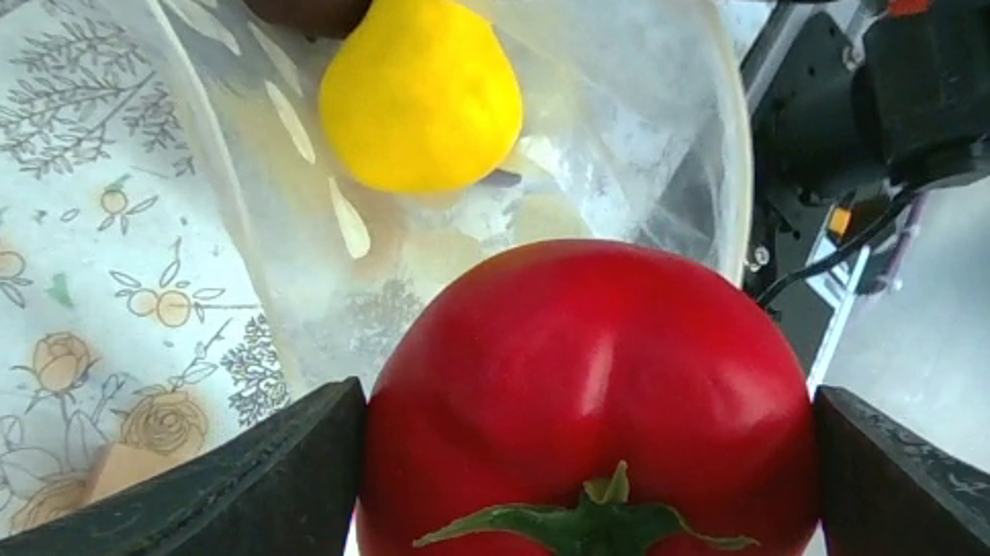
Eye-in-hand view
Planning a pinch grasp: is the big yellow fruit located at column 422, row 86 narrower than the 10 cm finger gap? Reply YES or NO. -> YES
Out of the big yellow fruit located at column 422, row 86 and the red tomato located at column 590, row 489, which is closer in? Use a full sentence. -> The big yellow fruit located at column 422, row 86 and the red tomato located at column 590, row 489 differ in depth, and the closer of them is the red tomato.
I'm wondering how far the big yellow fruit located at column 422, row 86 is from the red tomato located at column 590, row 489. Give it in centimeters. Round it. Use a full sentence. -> Between the red tomato located at column 590, row 489 and the big yellow fruit located at column 422, row 86, the distance is 20 cm.
